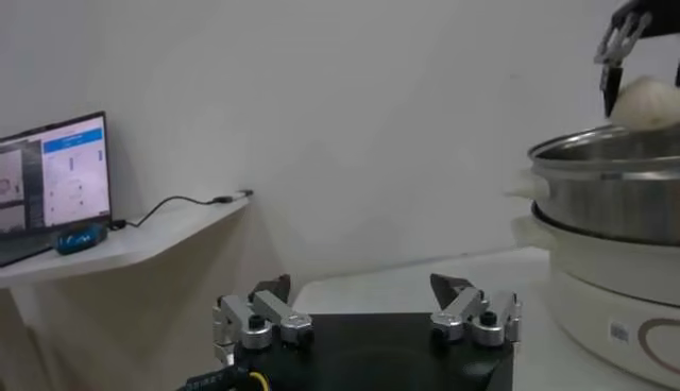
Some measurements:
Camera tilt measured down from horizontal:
10°
